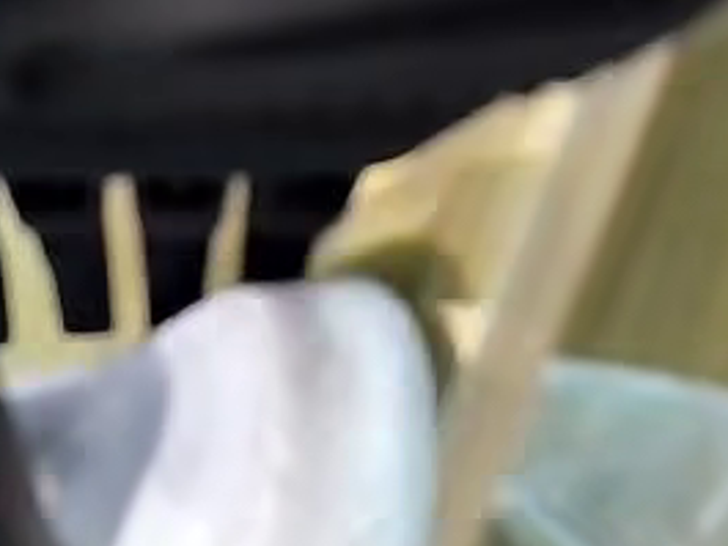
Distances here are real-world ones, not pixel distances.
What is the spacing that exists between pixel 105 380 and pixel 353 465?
0.142ft

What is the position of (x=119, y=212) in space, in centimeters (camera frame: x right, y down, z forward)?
(-5.6, -1.4, 18.4)

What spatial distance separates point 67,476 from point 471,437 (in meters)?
0.06

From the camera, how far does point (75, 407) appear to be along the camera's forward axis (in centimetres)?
13.2

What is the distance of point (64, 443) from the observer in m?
0.13

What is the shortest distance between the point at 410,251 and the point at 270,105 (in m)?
0.09

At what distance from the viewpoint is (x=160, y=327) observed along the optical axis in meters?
0.14

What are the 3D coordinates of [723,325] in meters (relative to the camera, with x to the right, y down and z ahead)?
(0.111, 0.018, 0.298)

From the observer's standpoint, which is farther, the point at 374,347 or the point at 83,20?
the point at 374,347

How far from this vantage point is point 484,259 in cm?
13.8

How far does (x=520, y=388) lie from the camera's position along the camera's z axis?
135 millimetres

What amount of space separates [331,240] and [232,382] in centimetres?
5.0

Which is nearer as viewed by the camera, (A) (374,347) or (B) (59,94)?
(B) (59,94)

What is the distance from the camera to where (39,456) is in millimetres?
127

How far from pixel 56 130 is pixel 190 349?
7.7cm

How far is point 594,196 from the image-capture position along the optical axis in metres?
0.14

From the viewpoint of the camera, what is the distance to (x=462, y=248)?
0.14m

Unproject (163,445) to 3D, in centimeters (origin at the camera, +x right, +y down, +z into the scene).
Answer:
(-3.2, 2.8, 12.8)

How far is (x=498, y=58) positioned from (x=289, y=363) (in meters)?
0.07

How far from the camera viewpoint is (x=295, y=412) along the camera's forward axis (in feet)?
0.41
